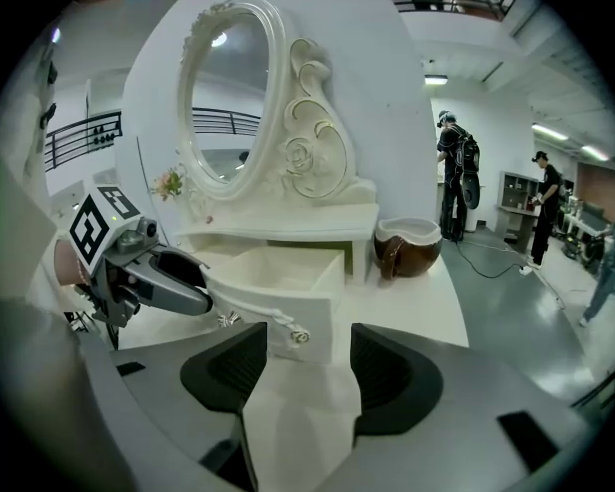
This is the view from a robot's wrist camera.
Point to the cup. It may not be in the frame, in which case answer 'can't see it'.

(408, 246)

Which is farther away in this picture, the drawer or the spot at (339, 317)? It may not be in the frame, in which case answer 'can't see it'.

the drawer

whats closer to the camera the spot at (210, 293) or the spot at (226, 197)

the spot at (210, 293)

